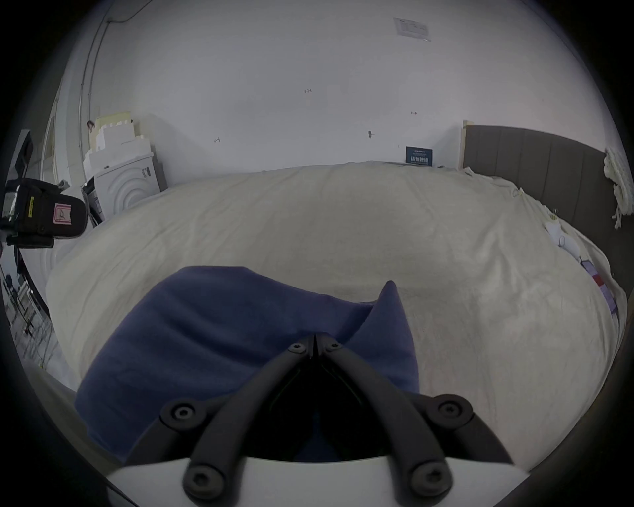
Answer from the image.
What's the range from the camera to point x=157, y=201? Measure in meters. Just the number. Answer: 0.664
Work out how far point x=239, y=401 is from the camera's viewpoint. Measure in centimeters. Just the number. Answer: 4.6
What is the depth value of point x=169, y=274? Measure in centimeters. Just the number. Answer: 20.6
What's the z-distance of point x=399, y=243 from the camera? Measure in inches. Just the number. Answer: 9.2
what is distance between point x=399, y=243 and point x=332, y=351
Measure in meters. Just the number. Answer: 0.195
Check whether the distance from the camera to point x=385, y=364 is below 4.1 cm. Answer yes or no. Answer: No.
